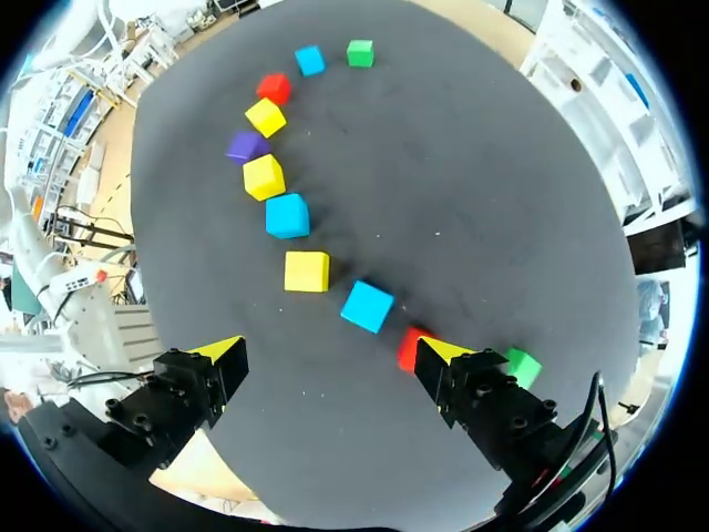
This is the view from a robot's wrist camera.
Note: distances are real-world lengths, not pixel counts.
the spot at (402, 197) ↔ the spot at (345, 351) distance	5.8 inches
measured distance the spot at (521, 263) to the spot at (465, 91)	8.6 inches
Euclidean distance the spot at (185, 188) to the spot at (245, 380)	9.6 inches
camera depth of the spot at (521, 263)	7.0 inches
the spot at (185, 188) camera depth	9.7 inches
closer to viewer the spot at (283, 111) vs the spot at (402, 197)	the spot at (402, 197)
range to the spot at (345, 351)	7.6 inches
